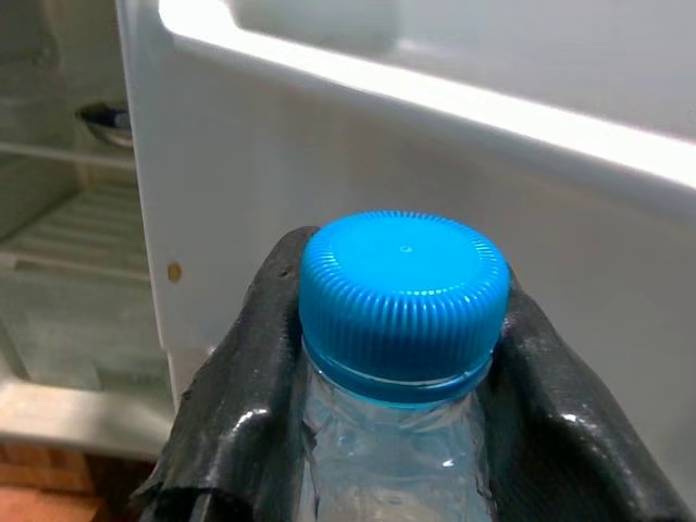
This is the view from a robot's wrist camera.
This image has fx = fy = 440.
<question>How much is the width of the blue cap, in metres?</question>
<answer>0.030 m</answer>
<question>Along the viewing direction, how far away is the blue cap, in metres?</question>
<answer>0.059 m</answer>
